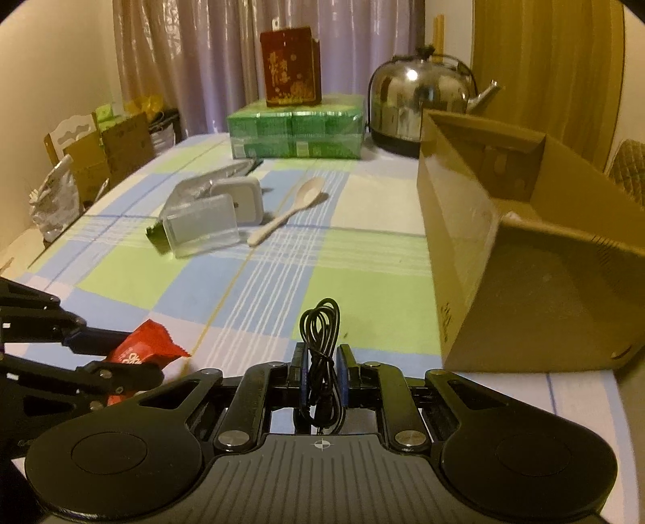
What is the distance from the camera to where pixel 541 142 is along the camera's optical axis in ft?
1.088

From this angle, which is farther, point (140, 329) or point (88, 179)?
point (88, 179)

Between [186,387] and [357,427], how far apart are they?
12.2cm

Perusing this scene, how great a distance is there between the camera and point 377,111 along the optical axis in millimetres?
545

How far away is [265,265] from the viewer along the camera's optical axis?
0.307 meters

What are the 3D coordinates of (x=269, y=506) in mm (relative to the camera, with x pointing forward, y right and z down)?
(37, -8, 36)

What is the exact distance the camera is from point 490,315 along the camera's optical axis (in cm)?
16.0

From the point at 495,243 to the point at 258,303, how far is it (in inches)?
7.85

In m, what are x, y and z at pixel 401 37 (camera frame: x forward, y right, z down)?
(1.036, 0.373, -1.124)

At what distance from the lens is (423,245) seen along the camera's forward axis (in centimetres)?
32.6

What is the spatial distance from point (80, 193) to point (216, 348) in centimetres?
128.1

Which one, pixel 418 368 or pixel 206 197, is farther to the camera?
pixel 206 197

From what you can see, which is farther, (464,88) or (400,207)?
(464,88)

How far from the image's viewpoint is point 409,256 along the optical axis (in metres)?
0.311

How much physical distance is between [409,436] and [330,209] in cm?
35.8

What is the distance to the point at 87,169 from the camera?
0.917 m

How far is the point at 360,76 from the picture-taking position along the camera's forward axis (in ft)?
4.004

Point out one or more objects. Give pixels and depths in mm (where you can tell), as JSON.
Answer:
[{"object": "white plastic spoon", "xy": [297, 206], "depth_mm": 395}, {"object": "steel kettle", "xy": [419, 108]}, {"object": "coiled black cable", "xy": [321, 334]}, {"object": "green wrapped pack", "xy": [296, 127], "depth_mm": 500}, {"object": "open cardboard box", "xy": [524, 250], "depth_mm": 128}]
